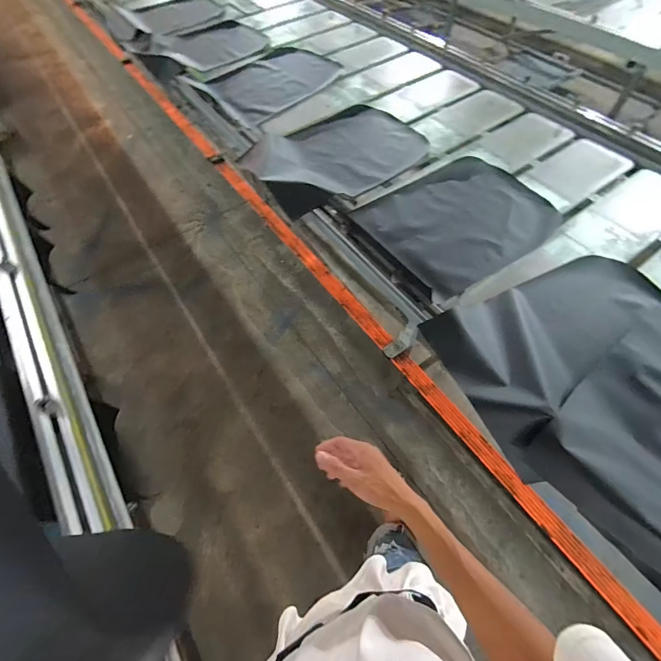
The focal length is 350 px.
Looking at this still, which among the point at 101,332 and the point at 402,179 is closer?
the point at 402,179

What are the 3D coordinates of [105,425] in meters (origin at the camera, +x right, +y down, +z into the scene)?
(-0.767, 0.324, 1.181)

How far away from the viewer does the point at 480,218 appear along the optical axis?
1.065 meters

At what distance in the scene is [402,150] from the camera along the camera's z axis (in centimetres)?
126.5

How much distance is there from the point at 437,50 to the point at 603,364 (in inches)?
66.34

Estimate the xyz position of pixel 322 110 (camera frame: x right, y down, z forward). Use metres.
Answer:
(-0.032, -0.922, 1.450)

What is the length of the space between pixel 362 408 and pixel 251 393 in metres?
0.523

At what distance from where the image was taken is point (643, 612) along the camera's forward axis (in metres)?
0.796

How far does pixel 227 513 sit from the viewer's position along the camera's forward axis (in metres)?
1.385

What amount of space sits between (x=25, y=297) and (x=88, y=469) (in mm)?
564

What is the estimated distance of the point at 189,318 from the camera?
6.034ft

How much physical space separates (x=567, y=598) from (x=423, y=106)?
6.391 feet

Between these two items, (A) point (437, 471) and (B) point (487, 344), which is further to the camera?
(A) point (437, 471)

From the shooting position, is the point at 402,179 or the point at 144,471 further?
the point at 144,471

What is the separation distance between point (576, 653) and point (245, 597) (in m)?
1.259

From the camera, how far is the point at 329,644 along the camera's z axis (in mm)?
419

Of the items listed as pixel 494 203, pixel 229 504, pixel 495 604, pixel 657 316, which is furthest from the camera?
pixel 229 504

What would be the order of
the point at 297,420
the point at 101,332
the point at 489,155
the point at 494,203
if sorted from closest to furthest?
the point at 494,203, the point at 489,155, the point at 297,420, the point at 101,332

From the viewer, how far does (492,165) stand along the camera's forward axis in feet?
3.926

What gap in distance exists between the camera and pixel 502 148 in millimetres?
1279

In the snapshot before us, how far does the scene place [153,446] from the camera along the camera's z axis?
1.458m

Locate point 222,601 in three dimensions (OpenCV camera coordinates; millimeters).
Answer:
(-374, 940, 1202)

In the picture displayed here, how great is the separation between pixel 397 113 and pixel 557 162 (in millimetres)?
622
